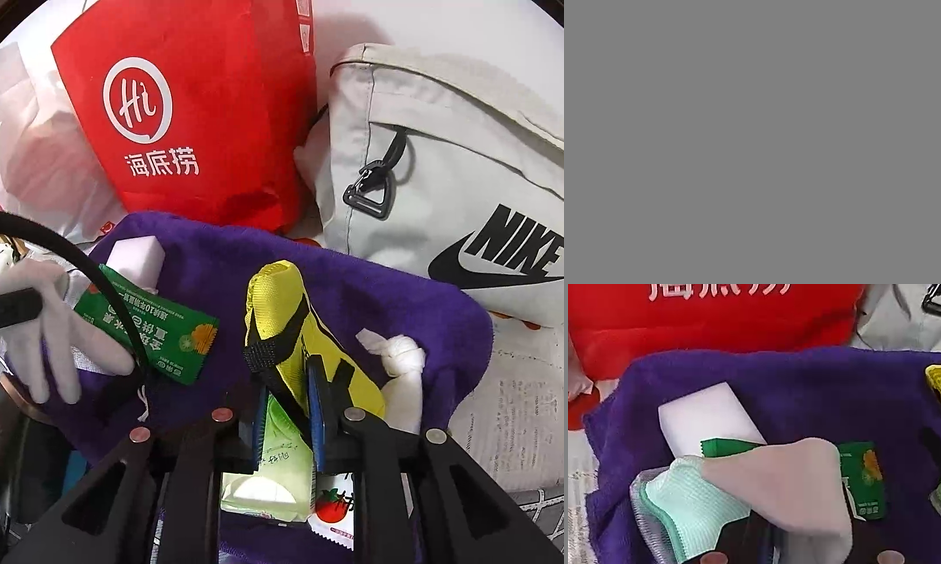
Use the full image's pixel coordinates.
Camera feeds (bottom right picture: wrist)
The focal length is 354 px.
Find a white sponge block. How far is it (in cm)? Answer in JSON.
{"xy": [711, 418], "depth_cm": 21.1}
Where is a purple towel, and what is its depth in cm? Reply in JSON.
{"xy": [815, 395], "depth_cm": 27.7}
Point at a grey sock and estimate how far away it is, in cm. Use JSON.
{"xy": [803, 521], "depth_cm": 8.9}
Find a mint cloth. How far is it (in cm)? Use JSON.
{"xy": [688, 497], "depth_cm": 13.9}
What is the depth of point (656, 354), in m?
0.235
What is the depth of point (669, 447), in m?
0.207
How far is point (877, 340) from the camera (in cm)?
32.5
